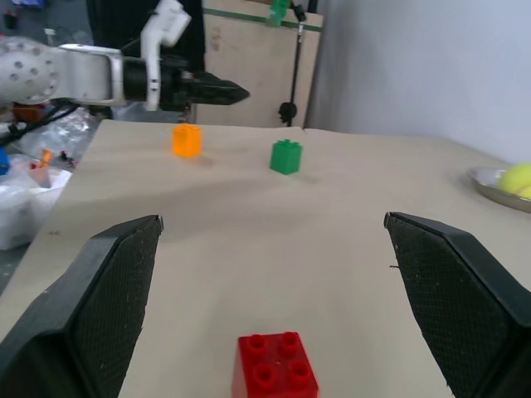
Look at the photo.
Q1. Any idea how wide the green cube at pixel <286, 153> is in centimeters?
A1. 4.5 centimetres.

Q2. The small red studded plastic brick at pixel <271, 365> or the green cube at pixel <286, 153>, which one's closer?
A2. The small red studded plastic brick.

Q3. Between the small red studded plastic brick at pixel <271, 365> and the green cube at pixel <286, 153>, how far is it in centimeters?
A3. 36.4 centimetres.

